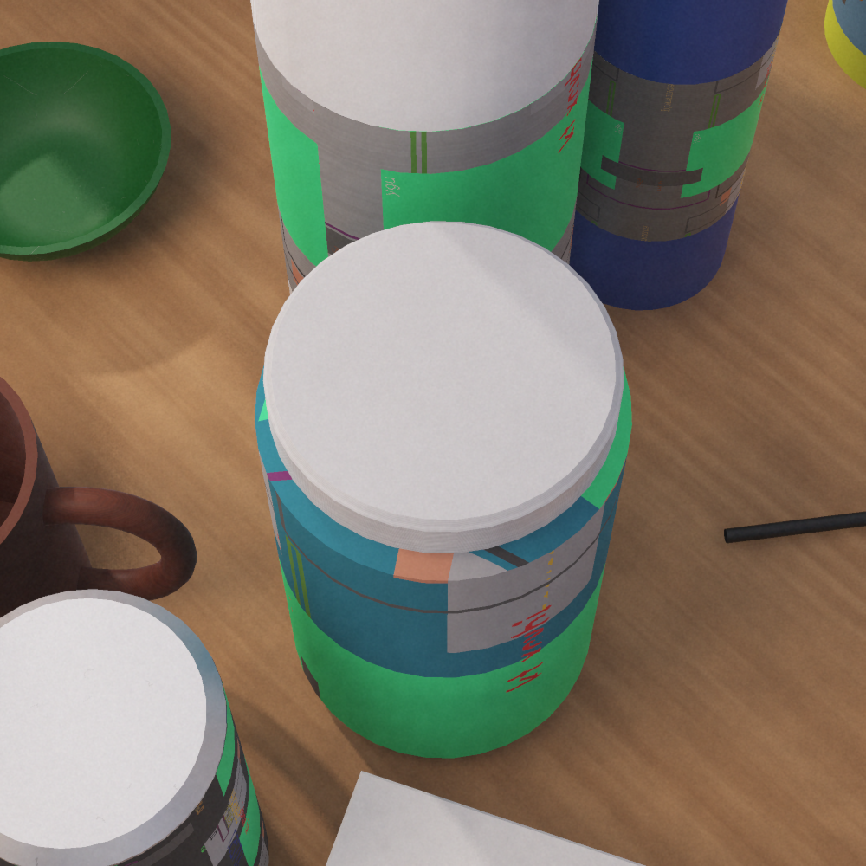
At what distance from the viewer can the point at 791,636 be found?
0.53 m

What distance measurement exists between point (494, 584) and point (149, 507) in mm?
114

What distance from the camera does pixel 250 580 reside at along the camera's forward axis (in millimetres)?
543

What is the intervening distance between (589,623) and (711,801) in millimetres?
69

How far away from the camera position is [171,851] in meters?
0.40

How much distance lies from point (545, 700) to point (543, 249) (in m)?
0.14

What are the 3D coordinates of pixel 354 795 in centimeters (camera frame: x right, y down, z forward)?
(-2.0, 9.3, 45.6)

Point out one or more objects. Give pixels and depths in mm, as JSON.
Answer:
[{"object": "mug", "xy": [57, 546], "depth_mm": 488}]

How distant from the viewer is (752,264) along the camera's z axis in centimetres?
59.8

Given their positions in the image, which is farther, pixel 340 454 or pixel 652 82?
pixel 652 82

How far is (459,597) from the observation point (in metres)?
0.41

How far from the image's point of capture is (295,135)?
456 mm

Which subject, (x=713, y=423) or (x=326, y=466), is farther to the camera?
(x=713, y=423)

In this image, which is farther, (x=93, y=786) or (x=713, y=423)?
(x=713, y=423)

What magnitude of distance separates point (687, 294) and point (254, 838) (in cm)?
23.6

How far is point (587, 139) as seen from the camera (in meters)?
0.53

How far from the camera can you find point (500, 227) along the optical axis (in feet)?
1.55

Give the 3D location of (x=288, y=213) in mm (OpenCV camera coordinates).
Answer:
(-40, -62, 499)
